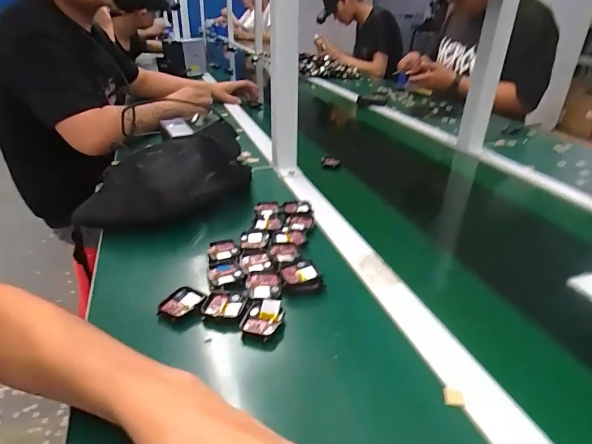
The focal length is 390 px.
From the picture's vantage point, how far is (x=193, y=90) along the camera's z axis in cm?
113.6

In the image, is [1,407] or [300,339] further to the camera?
[1,407]

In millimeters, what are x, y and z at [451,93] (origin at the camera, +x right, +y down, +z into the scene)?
(518, -429, 1306)

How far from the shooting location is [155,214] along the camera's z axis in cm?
54.0

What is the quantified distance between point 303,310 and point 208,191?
235mm

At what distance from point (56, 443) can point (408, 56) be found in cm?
160.3

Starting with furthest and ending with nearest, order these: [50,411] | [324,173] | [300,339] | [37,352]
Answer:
1. [50,411]
2. [324,173]
3. [300,339]
4. [37,352]

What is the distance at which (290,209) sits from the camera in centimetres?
58.7

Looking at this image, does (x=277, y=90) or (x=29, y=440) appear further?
(x=29, y=440)

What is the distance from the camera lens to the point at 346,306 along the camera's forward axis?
0.411 metres

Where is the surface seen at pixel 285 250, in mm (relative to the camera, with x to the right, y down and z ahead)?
(-13, 35, 479)

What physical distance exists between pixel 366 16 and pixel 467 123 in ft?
4.355

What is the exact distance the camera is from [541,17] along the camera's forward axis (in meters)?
1.085

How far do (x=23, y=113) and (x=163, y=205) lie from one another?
636 mm

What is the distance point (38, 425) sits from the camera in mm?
1079

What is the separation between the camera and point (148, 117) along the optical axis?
38.12 inches

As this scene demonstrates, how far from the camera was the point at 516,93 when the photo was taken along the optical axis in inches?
47.35

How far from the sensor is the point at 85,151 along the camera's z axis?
875 mm

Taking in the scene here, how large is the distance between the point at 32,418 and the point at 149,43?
6.339ft

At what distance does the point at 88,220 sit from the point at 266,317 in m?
0.308

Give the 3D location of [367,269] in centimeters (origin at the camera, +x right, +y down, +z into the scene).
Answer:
(8.6, 5.7, 47.1)

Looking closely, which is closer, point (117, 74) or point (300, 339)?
point (300, 339)

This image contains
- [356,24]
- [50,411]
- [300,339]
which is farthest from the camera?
[356,24]
